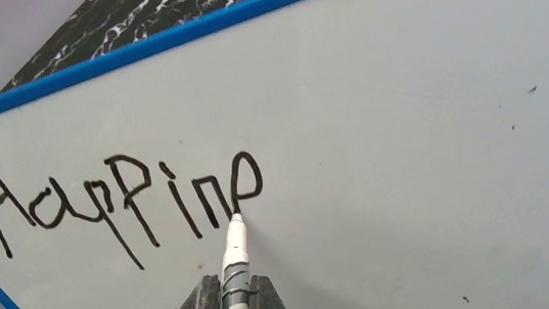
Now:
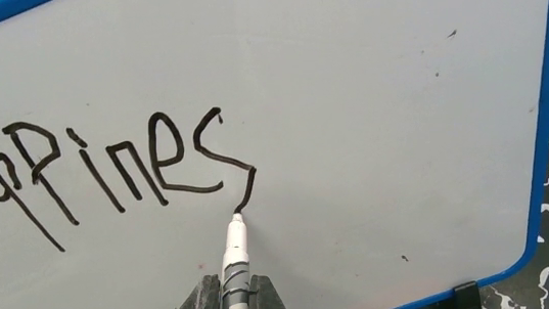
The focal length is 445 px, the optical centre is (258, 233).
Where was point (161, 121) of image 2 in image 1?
[244, 159]
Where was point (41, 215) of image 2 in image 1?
[127, 236]
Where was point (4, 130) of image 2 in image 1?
[106, 161]
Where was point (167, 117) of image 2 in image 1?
[250, 156]
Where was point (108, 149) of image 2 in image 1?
[194, 182]
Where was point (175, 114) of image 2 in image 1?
[257, 153]
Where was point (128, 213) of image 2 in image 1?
[204, 239]
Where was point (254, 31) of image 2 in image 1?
[337, 84]
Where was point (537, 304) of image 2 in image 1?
out of view
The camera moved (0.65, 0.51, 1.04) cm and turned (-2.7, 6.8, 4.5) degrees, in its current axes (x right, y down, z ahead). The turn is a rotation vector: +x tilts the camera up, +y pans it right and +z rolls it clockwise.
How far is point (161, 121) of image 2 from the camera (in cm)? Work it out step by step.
In image 1: (244, 159)
Lens distortion: small
Without the rotation = (244, 159) rotated by (2.7, -6.8, -4.5) degrees = (184, 140)
Parallax in x = 184 - 161 = 23 px
Pixels from centre = 184 - 258 = -74 px
Depth = (focal length × move right - pixels from centre × move ahead) / parallax = (445 × 0.65 - (-74) × 1.04) / 23 = (289.25 - (-76.96)) / 23 = 366.21 / 23 = 15.9 cm
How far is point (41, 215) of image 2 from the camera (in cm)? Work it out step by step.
In image 1: (127, 236)
Lens distortion: small
Without the rotation = (127, 236) rotated by (2.7, -6.8, -4.5) degrees = (67, 228)
Parallax in x = 67 - 41 = 26 px
Pixels from centre = 67 - 258 = -191 px
Depth = (focal length × move right - pixels from centre × move ahead) / parallax = (445 × 0.65 - (-191) × 1.04) / 26 = (289.25 - (-198.64)) / 26 = 487.89 / 26 = 18.8 cm
